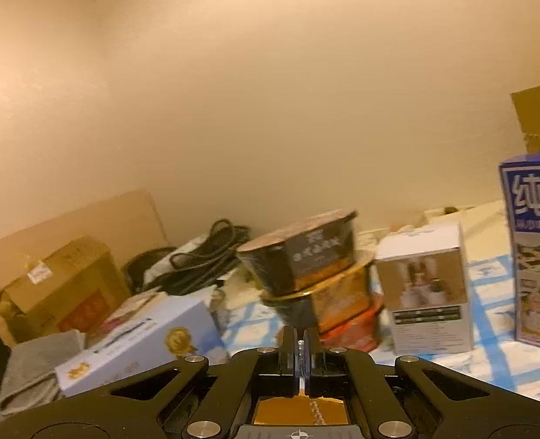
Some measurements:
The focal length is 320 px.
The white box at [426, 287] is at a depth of 429 millimetres.
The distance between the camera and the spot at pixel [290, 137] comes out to 1284 millimetres.
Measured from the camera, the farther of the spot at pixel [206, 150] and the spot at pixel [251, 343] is the spot at pixel [206, 150].
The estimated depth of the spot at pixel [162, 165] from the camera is 1523 millimetres.
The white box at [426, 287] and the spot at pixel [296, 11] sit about 1188 millimetres from each other.
